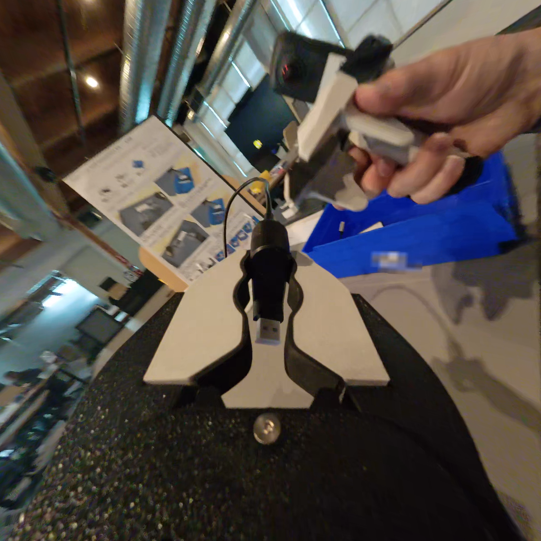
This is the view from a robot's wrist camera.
The pale table at x=453, y=336 and the black USB plug at x=270, y=234: which one is nearer to the camera?
the black USB plug

For this photo, is the blue plastic bin at x=410, y=234 or the printed poster board at x=164, y=187 closer to the camera?
the blue plastic bin

If you stretched a string from the blue plastic bin at x=410, y=234 straight to the printed poster board at x=164, y=187, how long would it be?
0.578 metres

Find the depth of the spot at x=384, y=206.
0.521 metres

What is the distance between the camera and the spot at x=4, y=203?
2.770 metres

Tell me how far into the scene the spot at x=502, y=32 sits, measured from the camera.
3.033 metres

In this image, which is closer: the spot at x=166, y=73 or the spot at x=400, y=377?
the spot at x=400, y=377

Can you tell how far the spot at x=54, y=55 is from the camera?
2.539 metres

